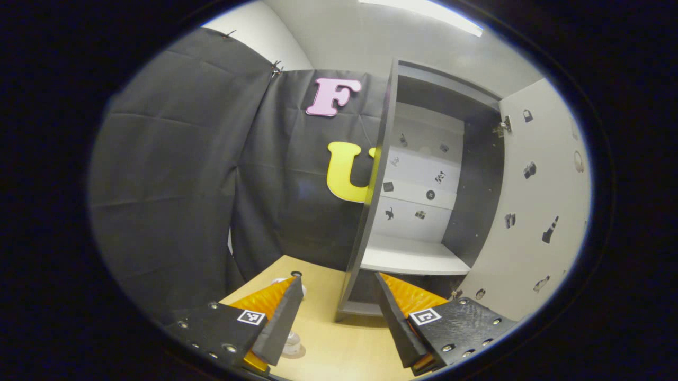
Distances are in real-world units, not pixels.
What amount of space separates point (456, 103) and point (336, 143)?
613 millimetres

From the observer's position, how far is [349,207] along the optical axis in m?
0.835

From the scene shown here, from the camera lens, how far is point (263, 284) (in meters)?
0.609

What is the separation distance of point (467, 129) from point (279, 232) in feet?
3.719

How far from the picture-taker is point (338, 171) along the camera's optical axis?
2.740ft

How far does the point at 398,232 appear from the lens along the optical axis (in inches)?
25.78

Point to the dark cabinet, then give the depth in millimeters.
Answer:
(371, 211), 359 millimeters

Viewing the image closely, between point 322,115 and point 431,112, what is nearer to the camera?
point 431,112

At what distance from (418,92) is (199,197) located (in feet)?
3.517

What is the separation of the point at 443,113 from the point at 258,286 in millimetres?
1193

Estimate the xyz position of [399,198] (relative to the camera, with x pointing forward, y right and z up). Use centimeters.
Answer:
(64.2, 24.1, -2.0)

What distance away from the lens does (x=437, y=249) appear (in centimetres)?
53.6

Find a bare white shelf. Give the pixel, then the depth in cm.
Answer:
[413, 256], 46.7 cm

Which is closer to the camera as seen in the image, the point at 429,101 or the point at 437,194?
the point at 429,101

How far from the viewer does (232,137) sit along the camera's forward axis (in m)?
0.765

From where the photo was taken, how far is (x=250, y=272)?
911 mm

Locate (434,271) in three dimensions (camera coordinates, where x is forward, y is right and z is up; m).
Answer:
(0.371, 0.267, -0.248)

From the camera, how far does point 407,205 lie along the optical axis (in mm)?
639

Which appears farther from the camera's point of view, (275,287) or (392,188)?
(392,188)
